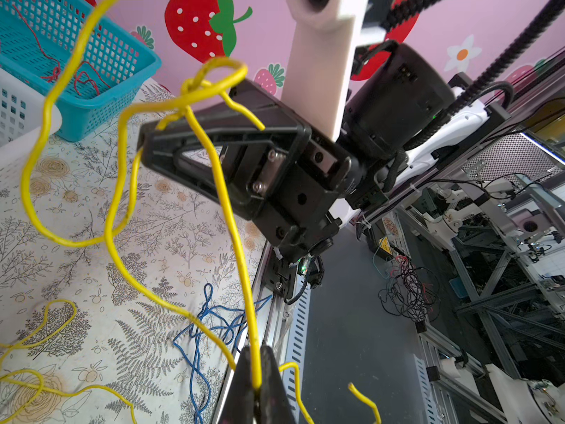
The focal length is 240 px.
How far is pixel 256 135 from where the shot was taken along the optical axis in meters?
0.125

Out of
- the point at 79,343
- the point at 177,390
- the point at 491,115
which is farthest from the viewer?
the point at 491,115

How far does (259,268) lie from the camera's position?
18.58 inches

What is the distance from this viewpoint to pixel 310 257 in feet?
1.905

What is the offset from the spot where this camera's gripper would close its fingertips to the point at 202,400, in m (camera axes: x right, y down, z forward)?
(-0.094, 0.175, 0.199)

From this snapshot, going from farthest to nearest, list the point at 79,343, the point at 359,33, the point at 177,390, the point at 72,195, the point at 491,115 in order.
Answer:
the point at 491,115
the point at 72,195
the point at 177,390
the point at 79,343
the point at 359,33

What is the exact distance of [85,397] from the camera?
8.79 inches

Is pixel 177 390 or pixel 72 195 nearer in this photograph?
pixel 177 390

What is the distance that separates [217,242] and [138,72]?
12.50 inches

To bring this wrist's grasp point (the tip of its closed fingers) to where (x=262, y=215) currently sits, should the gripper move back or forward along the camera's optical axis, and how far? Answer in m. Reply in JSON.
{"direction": "forward", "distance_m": 0.069}

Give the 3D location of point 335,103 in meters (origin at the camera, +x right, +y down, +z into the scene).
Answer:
(0.029, -0.057, 0.140)

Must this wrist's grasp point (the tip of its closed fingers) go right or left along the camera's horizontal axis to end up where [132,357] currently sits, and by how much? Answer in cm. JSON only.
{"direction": "left", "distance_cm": 17.5}

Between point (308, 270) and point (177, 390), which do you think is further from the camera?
point (308, 270)

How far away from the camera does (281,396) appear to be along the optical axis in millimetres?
66

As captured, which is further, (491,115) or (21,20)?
(21,20)

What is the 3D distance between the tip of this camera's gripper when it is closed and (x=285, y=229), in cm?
7.5

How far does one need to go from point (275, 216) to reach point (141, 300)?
27.0 cm

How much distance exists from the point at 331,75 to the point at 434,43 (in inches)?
22.26

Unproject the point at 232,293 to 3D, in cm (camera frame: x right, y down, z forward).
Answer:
(-9.0, 13.4, 40.3)

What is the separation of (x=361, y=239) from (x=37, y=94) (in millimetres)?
802

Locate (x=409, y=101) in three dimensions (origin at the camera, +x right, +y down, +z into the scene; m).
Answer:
(0.089, -0.073, 0.184)

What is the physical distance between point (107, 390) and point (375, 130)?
364mm

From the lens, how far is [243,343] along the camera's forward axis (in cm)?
36.7

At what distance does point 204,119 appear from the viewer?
0.114m

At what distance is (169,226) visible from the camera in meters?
0.397

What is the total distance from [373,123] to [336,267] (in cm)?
49.0

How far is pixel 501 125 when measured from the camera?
368mm
